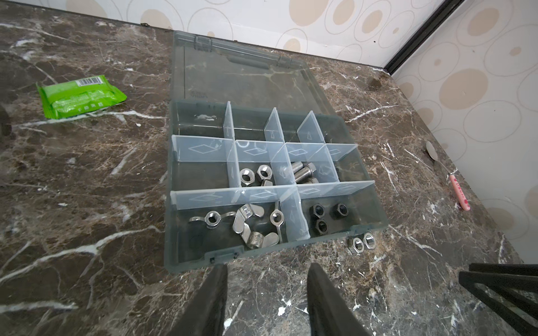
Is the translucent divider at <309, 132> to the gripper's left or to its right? right
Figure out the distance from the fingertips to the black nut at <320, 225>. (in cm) 21.3 cm
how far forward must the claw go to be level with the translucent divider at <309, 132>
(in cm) 25.8 cm
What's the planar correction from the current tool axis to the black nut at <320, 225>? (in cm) right: 8.4 cm, down: 11.6 cm
